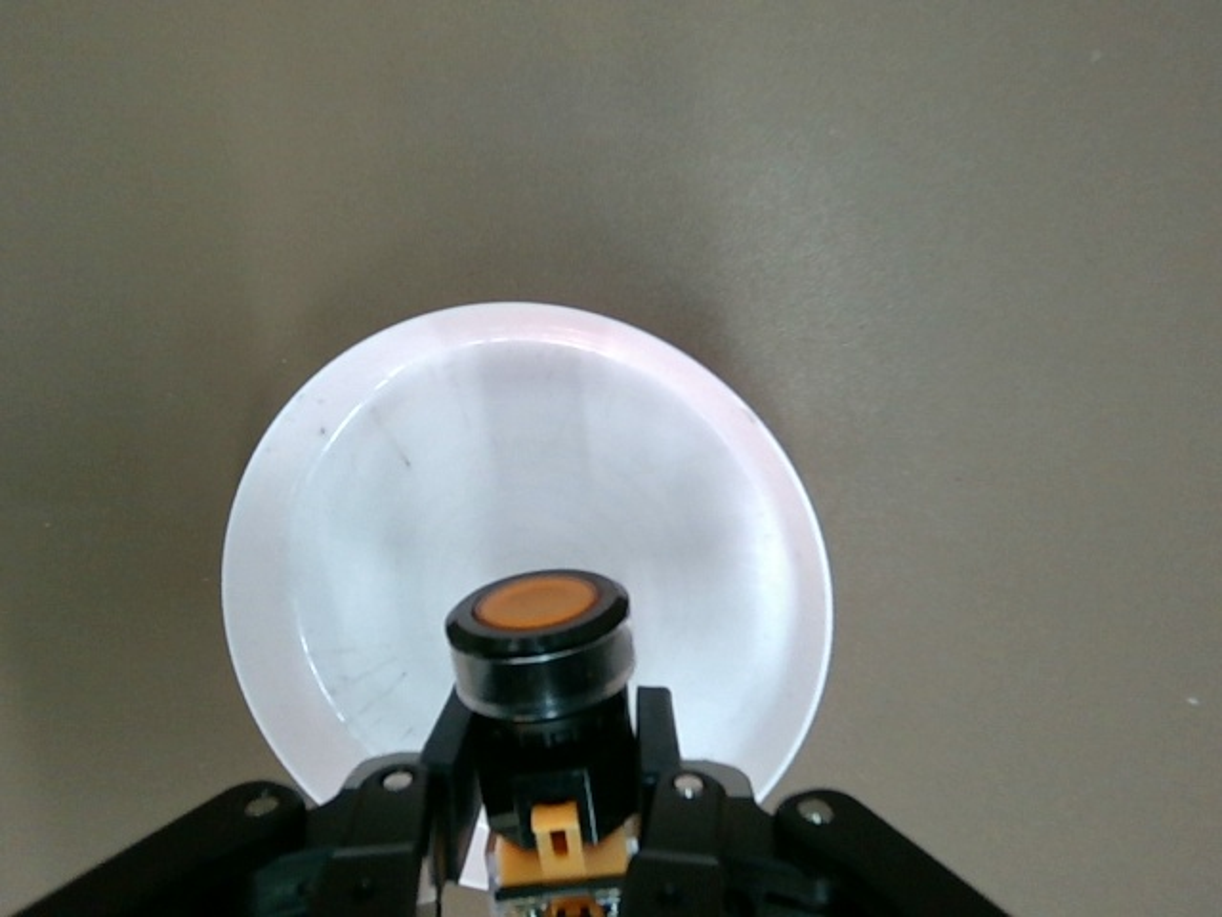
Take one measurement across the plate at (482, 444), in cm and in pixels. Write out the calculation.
True size ≈ 18.2 cm
Edges: (224, 552), (823, 547)
Apparent size = √((823 - 224)² + (552 - 547)²) = 599 px
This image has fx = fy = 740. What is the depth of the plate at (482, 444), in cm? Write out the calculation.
Depth = focal length × true size / apparent size = 740 × 18.2 / 599 = 22.5 cm
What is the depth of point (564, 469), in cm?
22.8
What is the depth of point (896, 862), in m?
0.098
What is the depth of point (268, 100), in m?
0.223
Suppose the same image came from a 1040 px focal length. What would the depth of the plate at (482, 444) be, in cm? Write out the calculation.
Depth = focal length × true size / apparent size = 1040 × 18.2 / 599 = 31.6 cm
